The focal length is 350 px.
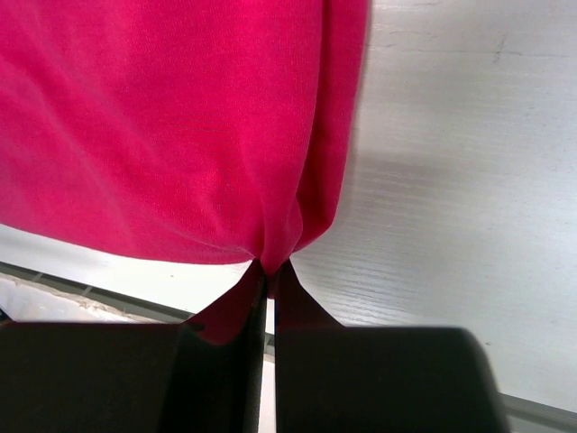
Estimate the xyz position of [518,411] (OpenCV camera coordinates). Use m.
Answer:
(0.123, 0.101, 0.186)

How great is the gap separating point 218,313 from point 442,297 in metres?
0.105

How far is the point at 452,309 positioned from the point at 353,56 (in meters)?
0.114

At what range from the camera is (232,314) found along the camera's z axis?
0.277 ft

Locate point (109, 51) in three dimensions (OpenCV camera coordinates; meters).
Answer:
(-0.059, -0.055, 0.114)

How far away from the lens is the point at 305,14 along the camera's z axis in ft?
0.293

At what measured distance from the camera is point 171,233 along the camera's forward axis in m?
0.163

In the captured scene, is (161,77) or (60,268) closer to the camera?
(161,77)

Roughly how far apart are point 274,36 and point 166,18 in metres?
0.035

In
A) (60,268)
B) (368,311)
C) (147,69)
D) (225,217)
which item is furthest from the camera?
(60,268)

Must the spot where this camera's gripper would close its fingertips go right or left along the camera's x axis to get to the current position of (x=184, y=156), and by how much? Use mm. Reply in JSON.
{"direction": "left", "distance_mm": 33}

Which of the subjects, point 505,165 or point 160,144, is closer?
point 505,165

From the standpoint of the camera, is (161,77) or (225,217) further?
(225,217)

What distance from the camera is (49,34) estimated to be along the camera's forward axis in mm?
119

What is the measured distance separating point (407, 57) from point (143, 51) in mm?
81

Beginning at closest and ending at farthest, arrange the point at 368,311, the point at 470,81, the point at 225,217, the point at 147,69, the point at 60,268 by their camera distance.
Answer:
the point at 470,81
the point at 147,69
the point at 225,217
the point at 368,311
the point at 60,268

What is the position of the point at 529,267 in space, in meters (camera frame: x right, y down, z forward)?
(0.087, 0.016, 0.126)

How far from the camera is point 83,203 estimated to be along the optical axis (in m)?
0.178

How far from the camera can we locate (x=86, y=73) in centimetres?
12.3

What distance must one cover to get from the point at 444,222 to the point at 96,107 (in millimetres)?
137

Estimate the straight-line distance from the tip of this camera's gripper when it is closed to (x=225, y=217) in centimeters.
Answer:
2.7

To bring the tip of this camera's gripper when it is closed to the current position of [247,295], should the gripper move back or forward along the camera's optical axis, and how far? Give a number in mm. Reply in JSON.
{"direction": "back", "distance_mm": 52}

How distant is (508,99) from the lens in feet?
0.309

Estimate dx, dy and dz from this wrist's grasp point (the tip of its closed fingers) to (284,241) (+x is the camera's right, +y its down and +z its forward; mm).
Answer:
(5, -10, -21)

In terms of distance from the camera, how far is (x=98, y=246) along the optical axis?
0.194m

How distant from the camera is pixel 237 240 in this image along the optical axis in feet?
0.476

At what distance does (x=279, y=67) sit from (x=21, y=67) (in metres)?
0.107
